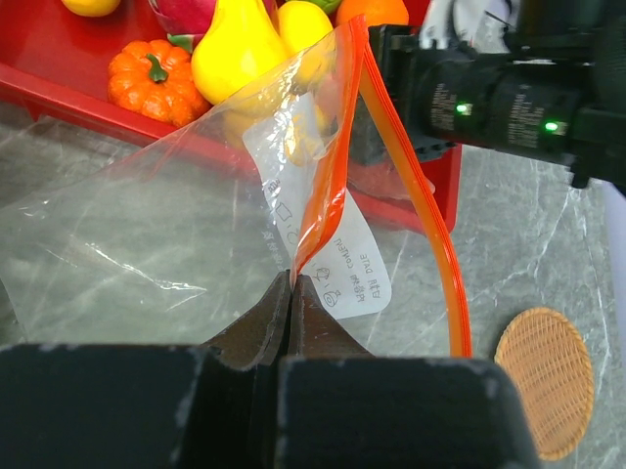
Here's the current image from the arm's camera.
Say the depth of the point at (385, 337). 16.0 inches
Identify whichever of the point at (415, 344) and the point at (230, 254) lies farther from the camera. The point at (415, 344)
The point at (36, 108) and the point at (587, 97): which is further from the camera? The point at (36, 108)
